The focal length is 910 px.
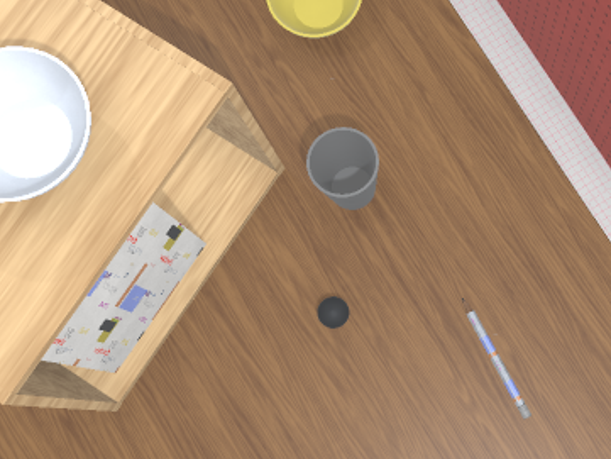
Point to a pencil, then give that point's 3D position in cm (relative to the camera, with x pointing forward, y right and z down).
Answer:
(496,361), at (97.5, 20.7, 14.4)

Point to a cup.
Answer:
[344,166]

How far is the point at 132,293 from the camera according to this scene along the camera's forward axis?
0.95m

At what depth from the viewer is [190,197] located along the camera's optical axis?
106.7 cm

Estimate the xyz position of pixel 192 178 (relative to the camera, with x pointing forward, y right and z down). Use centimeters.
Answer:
(107.1, -12.5, -5.6)

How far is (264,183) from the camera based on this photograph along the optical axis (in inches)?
41.62

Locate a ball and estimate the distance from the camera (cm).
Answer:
(332,312), 98.9 cm

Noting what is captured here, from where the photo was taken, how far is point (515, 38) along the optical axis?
6.499 ft

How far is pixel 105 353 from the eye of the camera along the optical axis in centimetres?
97.7

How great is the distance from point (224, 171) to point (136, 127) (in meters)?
0.25

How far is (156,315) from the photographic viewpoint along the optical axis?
1043 millimetres

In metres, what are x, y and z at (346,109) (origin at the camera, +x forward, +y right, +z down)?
(1.073, 0.048, -0.139)

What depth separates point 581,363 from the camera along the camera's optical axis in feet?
3.18

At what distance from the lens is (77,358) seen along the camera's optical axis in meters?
0.92

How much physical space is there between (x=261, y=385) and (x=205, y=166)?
0.26 m
